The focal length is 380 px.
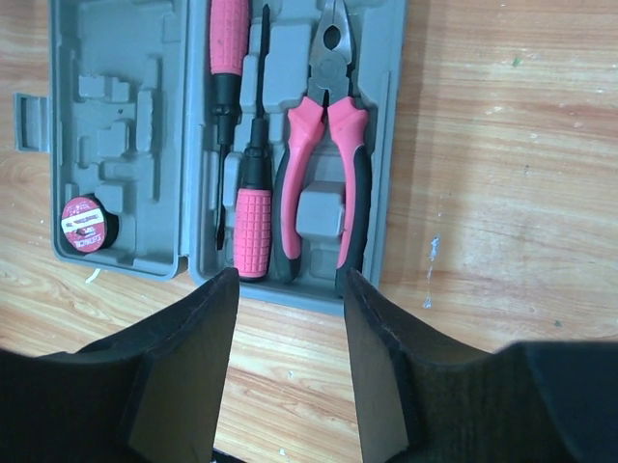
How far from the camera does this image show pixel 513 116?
191 mm

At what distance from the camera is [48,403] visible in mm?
45

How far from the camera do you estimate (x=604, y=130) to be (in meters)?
0.178

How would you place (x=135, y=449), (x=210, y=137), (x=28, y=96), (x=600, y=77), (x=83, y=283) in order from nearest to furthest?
1. (x=135, y=449)
2. (x=600, y=77)
3. (x=210, y=137)
4. (x=28, y=96)
5. (x=83, y=283)

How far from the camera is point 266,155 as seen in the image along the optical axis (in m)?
0.222

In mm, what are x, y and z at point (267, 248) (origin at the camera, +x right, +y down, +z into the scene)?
(-23, 12, 229)

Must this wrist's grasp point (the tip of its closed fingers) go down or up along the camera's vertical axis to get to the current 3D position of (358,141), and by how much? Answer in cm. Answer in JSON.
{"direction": "up", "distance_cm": 6.6}

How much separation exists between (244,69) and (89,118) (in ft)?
0.456

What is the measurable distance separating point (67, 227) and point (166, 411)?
10.23 inches

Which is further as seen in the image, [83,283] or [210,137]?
[83,283]

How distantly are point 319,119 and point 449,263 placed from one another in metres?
0.107

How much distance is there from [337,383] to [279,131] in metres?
0.160

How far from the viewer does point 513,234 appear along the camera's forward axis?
0.195 metres

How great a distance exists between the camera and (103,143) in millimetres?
265

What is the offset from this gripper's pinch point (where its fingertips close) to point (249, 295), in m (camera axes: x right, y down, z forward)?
(-0.028, 0.021, 0.078)

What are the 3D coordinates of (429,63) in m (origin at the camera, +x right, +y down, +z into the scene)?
(0.067, -0.090, 0.202)

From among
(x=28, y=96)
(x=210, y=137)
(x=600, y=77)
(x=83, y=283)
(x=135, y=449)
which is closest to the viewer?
(x=135, y=449)

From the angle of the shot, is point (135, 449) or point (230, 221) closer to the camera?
point (135, 449)

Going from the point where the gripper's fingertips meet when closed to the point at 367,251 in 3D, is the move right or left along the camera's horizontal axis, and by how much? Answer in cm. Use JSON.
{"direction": "right", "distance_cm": 3.9}

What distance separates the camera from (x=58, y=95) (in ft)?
0.901

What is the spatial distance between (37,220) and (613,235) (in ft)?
1.351

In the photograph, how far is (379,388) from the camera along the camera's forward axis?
3.27 inches

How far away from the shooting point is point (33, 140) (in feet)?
0.895

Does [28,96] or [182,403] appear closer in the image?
[182,403]

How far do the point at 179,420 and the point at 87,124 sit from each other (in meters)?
0.269

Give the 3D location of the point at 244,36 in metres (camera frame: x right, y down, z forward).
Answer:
(-0.036, -0.114, 0.221)

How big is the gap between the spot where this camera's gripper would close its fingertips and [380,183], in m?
0.077
